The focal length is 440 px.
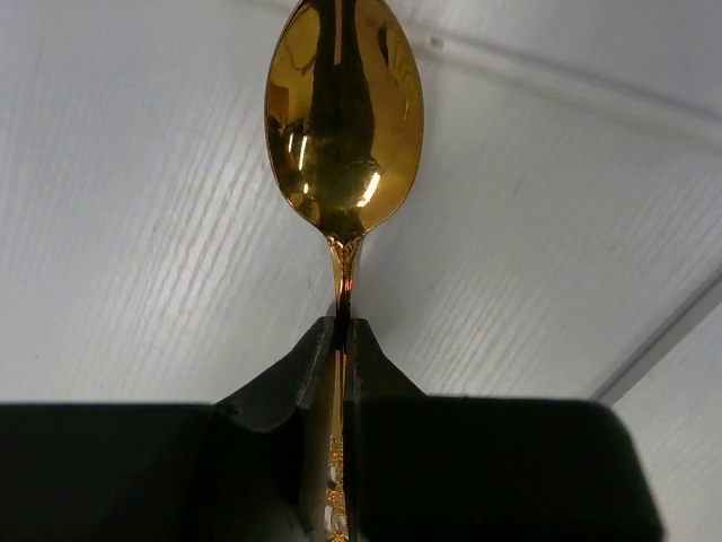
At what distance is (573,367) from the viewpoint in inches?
5.74

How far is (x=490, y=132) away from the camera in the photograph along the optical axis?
12.2 centimetres

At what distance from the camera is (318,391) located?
0.096m

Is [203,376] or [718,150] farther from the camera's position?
[203,376]

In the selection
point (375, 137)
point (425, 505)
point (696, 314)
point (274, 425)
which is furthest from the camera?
point (696, 314)

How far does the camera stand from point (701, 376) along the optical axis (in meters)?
0.145

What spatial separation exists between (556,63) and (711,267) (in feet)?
0.256

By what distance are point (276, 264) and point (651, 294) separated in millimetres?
117

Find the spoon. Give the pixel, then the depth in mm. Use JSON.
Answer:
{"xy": [344, 113], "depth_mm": 112}

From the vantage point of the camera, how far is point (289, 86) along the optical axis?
11.2 centimetres

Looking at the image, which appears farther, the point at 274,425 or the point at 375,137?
the point at 375,137

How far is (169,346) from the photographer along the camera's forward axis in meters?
0.150

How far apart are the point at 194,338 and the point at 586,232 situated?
0.129 metres

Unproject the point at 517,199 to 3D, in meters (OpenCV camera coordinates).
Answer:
(0.047, -0.023, 0.128)

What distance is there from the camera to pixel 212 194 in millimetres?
131

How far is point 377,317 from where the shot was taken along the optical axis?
0.143m

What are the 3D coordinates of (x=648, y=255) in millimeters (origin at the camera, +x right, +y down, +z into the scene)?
(88, -7, 132)

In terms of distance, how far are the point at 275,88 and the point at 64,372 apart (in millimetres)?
124
